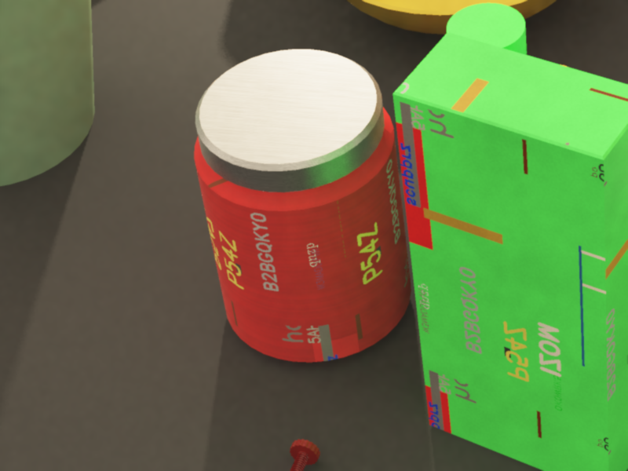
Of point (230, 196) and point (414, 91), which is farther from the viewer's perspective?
point (230, 196)

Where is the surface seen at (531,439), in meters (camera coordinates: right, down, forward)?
(0.085, 0.080, 0.762)

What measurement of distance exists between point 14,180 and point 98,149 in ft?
0.144

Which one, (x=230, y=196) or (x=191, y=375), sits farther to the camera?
(x=191, y=375)

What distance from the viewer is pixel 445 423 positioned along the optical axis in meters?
0.788

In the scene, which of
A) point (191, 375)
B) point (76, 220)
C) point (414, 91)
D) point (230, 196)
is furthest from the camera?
point (76, 220)

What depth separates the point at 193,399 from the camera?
2.693 feet

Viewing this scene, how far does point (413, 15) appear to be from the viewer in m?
0.936

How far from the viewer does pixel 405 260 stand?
0.825 m

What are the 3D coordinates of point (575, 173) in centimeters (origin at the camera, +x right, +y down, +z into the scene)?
(8.7, -2.1, 65.0)

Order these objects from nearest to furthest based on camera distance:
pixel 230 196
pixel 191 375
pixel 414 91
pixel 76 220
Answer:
pixel 414 91
pixel 230 196
pixel 191 375
pixel 76 220

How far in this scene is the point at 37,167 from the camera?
93.6 centimetres

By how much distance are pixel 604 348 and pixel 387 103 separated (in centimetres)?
27.8

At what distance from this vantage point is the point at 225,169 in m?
0.764

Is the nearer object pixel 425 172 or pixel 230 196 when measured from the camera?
pixel 425 172

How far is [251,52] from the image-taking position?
99.1 cm

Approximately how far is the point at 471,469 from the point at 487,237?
0.122m

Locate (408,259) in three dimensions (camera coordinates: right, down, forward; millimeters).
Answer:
(42, 11, 868)

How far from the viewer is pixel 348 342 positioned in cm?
81.6

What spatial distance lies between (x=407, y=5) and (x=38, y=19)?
214 millimetres

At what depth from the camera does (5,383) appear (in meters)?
0.840

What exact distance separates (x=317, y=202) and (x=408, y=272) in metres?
0.088

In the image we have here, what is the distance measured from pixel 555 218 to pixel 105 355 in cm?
25.3
